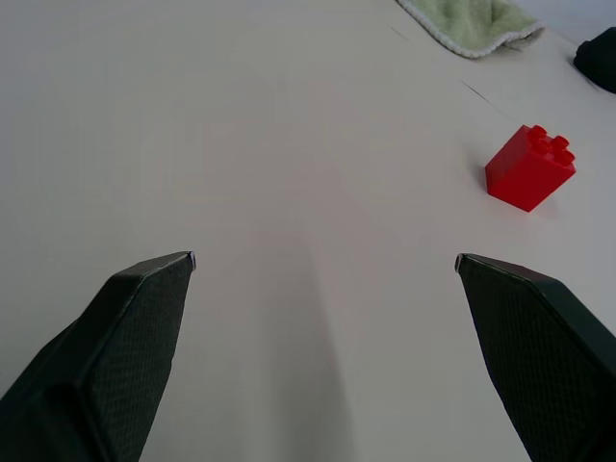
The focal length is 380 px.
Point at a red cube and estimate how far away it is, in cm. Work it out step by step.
Pixel: (530, 166)
Edges: (505, 144), (553, 192)
Span in the image = √((553 - 505)² + (192 - 144)²) = 68 px
True span ≈ 4.2 cm
Depth = focal length × true span / span in the image = 380 × 4.2 / 68 = 23.5 cm
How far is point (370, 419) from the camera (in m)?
0.131
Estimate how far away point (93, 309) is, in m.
0.064
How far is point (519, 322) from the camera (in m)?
0.072
